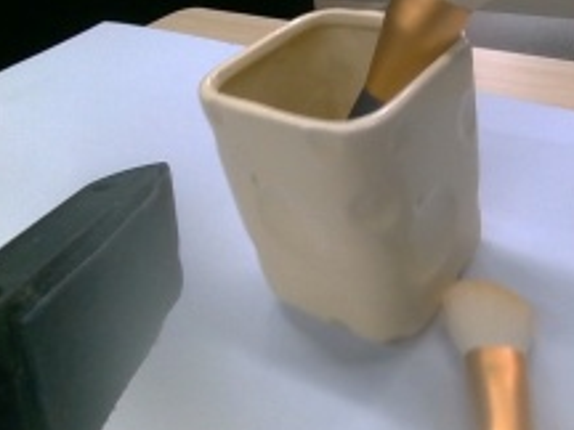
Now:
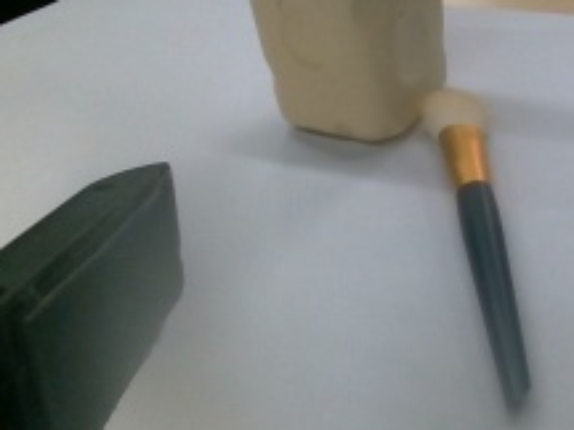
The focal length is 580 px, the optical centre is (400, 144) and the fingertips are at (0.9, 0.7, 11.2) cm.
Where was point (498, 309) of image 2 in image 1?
out of view
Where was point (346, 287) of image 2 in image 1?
out of view
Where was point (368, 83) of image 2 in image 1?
[371, 288]
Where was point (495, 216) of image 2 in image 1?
out of view
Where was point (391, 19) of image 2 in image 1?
[405, 212]
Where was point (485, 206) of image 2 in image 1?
out of view
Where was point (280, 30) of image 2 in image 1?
[257, 206]
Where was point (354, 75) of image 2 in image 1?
[353, 278]
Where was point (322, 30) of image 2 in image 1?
[310, 222]
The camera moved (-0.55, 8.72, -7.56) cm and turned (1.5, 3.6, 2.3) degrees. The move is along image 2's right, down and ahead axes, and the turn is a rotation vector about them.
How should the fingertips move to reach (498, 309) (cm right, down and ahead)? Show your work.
Match in image 1: out of view, so can't triangulate
Depth ≈ 19.7 cm
Right of the camera = (x - centre x) * depth / focal length = (498 - 400) * 19.7 / 580 = 3.3 cm
Down from the camera = (y - centre y) * depth / focal length = (309 - 144) * 19.7 / 580 = 5.6 cm
Offset = (right, down, depth) - fingertips = (3.3, 5.6, 19.7) - (0.9, 0.7, 11.2) = (2.4, 4.9, 8.5) cm
Between the fingers? no
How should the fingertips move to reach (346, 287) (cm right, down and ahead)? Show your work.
Match in image 1: out of view, so can't triangulate
Depth ≈ 22.6 cm
Right of the camera = (x - centre x) * depth / focal length = (346 - 400) * 22.6 / 580 = -2.1 cm
Down from the camera = (y - centre y) * depth / focal length = (287 - 144) * 22.6 / 580 = 5.6 cm
Offset = (right, down, depth) - fingertips = (-2.1, 5.6, 22.6) - (0.9, 0.7, 11.2) = (-3.0, 4.9, 11.4) cm
Between the fingers? no
